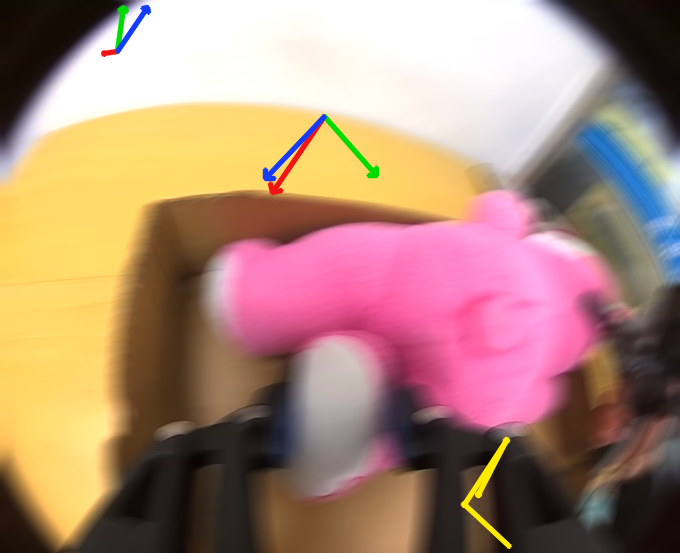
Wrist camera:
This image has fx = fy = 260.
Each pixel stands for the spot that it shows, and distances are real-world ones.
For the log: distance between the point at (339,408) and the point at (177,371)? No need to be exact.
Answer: approx. 16 centimetres
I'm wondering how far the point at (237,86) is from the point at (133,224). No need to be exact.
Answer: approx. 31 centimetres
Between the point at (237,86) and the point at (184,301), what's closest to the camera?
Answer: the point at (184,301)
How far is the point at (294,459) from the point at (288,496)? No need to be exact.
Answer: approx. 13 centimetres
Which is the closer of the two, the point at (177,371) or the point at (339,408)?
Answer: the point at (339,408)
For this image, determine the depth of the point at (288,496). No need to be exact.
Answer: approx. 16 centimetres
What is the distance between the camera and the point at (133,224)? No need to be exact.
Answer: approx. 23 centimetres
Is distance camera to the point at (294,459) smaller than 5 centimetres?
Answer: no
